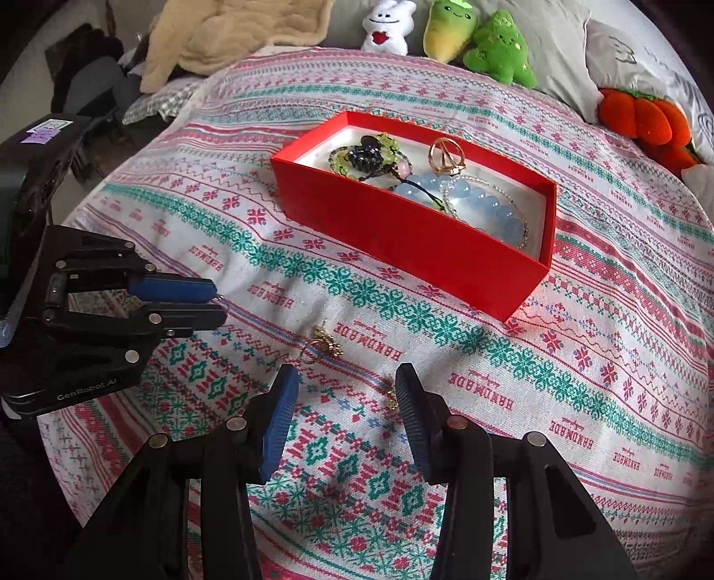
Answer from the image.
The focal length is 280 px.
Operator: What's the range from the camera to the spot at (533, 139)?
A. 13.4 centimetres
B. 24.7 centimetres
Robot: B
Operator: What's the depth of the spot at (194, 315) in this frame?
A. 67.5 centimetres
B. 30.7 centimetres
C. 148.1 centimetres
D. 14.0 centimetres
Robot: D
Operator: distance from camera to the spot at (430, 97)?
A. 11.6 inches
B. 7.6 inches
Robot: A
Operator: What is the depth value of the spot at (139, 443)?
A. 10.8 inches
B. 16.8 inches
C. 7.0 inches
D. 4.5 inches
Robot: D
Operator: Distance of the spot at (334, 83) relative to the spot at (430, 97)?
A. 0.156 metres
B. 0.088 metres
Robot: A
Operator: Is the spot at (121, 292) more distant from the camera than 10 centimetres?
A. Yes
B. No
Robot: A
